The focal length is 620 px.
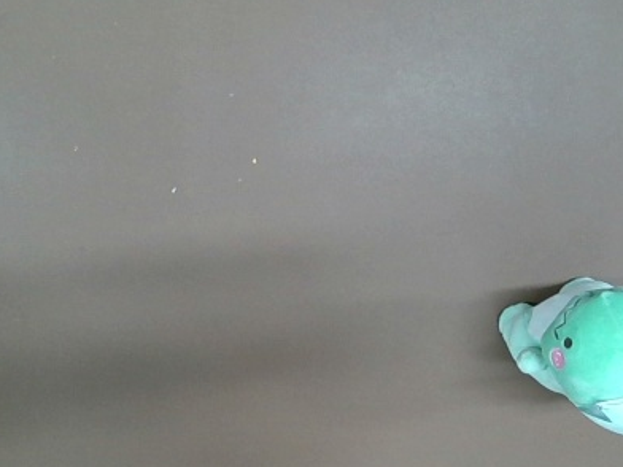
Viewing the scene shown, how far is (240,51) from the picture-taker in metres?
0.577

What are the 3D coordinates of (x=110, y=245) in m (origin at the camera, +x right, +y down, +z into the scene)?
(-0.192, 0.012, 0.606)

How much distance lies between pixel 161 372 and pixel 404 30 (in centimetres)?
40.2

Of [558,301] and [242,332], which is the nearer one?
[558,301]

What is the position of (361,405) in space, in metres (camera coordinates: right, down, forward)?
(0.051, 0.175, 0.610)

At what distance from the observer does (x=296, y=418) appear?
24.25 inches

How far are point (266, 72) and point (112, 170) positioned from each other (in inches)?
6.76

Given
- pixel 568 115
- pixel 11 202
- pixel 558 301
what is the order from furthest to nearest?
pixel 11 202
pixel 568 115
pixel 558 301

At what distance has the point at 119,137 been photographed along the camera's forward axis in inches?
23.34

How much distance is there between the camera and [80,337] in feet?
2.030

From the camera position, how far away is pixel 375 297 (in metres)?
0.596

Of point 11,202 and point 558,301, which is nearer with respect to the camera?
point 558,301

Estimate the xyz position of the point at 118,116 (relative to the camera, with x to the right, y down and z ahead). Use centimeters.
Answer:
(-17.7, -10.7, 59.1)

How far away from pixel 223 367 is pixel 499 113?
362 millimetres

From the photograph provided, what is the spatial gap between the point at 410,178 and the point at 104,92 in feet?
0.963

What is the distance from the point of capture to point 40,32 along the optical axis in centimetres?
58.6

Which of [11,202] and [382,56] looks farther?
[11,202]

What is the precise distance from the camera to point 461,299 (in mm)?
591

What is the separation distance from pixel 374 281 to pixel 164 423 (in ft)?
0.849

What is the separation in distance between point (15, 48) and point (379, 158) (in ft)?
1.133

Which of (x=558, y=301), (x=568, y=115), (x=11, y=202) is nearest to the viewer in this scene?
(x=558, y=301)

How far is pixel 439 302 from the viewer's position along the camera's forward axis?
1.946ft

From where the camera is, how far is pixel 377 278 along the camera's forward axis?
594mm
